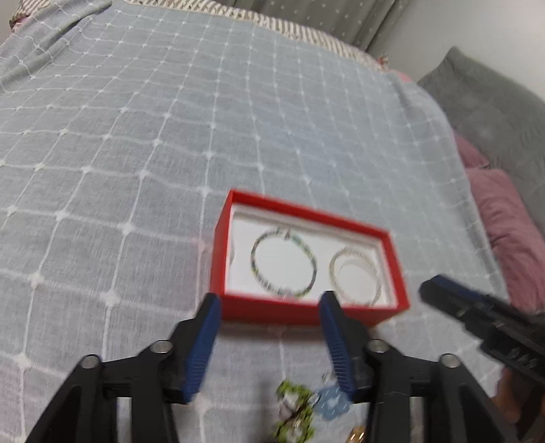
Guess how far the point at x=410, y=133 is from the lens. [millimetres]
635
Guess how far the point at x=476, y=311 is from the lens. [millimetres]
117
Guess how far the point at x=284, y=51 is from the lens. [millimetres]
607
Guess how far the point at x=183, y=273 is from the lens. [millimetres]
202
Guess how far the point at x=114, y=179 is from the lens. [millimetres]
227
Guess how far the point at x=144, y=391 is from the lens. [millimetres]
51
